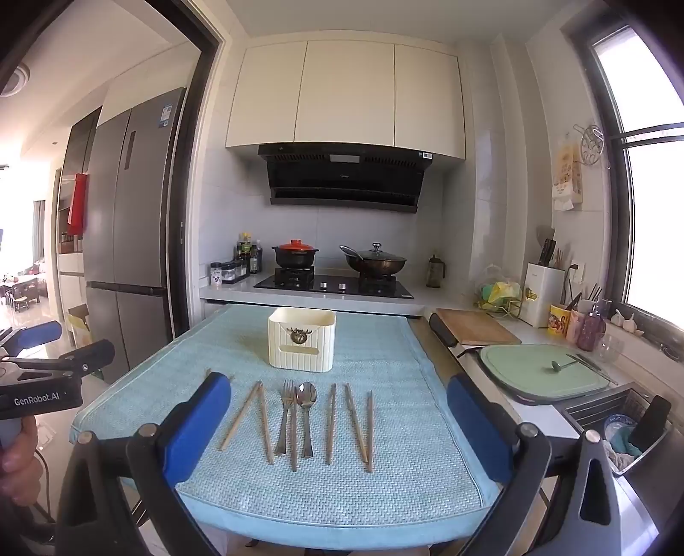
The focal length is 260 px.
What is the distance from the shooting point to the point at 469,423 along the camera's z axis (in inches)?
3.55

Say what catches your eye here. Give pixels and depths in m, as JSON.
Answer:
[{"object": "desk", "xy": [299, 492], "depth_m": 0.289}]

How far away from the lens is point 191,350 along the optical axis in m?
0.67

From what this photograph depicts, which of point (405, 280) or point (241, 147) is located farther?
point (405, 280)

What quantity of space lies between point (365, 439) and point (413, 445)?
86 mm

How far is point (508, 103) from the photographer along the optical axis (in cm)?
84.3

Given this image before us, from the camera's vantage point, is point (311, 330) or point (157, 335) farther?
point (157, 335)

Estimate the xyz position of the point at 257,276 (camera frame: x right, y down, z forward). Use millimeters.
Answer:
(-460, -111, 1461)

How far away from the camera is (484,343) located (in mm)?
655

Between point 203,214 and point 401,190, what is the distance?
106.4cm

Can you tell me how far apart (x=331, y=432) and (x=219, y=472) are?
209 millimetres

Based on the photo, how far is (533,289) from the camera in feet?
2.81

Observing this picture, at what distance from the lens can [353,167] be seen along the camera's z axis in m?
1.32

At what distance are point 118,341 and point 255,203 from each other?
126.5 centimetres

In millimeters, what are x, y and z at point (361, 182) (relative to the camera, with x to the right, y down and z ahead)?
(131, -637, 1380)

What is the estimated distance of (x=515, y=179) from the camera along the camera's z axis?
3.059ft

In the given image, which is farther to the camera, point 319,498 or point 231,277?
point 231,277

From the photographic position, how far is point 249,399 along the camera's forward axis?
0.49 meters
